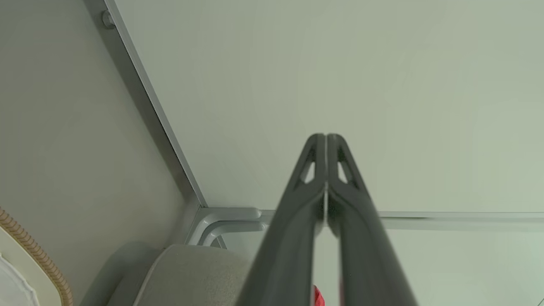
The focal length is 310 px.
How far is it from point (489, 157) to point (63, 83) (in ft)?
3.004

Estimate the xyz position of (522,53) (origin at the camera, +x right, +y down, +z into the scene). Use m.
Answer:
(0.461, -0.182, 0.487)

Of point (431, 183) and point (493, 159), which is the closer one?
point (493, 159)

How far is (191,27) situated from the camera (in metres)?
0.605

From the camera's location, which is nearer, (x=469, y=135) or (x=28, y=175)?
(x=28, y=175)

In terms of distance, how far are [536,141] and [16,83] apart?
3.300ft

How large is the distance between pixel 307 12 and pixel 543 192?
0.751 meters

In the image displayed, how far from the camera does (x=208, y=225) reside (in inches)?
39.51

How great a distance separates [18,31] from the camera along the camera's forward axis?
0.520 m

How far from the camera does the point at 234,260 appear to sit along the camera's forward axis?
70.3 cm

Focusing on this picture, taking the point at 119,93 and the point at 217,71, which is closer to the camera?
the point at 217,71

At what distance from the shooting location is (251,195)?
92.4cm

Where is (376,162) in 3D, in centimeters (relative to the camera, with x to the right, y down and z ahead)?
(26.2, 2.3, 74.8)

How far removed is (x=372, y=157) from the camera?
741mm

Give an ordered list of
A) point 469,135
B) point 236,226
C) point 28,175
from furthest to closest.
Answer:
1. point 236,226
2. point 469,135
3. point 28,175

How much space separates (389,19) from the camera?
50.8 centimetres

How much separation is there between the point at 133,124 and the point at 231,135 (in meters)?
0.238

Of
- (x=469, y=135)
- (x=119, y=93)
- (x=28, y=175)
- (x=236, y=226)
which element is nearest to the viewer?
(x=28, y=175)

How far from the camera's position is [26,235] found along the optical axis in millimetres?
393

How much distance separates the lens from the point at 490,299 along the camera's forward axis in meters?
1.076

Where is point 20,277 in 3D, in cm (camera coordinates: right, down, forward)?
(-31.4, 15.7, 42.9)

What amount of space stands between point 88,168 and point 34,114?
15.4 cm

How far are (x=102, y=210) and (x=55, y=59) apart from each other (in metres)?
0.318
